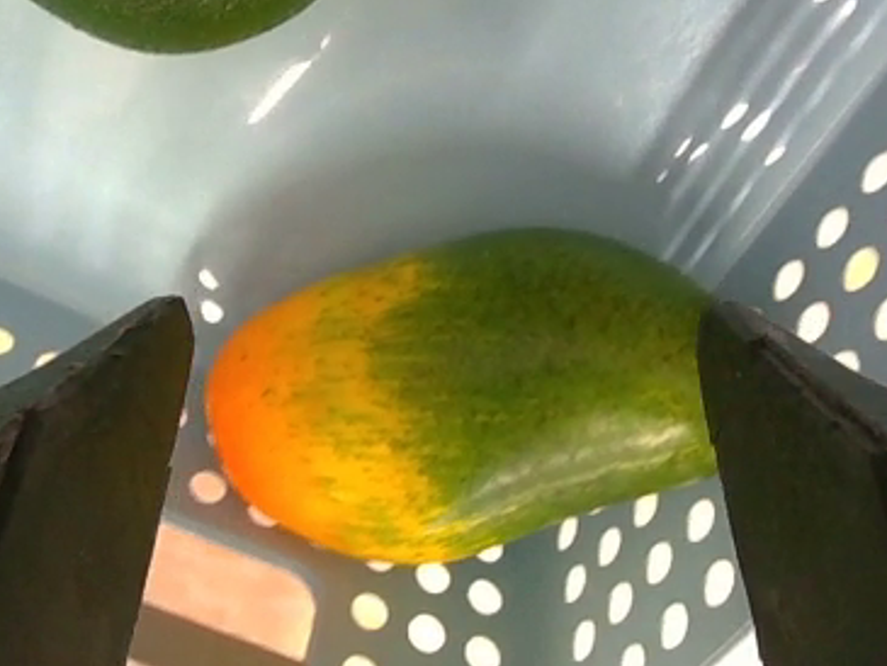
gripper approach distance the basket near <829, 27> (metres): 0.08
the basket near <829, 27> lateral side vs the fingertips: right
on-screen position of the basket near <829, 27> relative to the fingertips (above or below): above
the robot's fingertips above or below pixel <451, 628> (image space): above
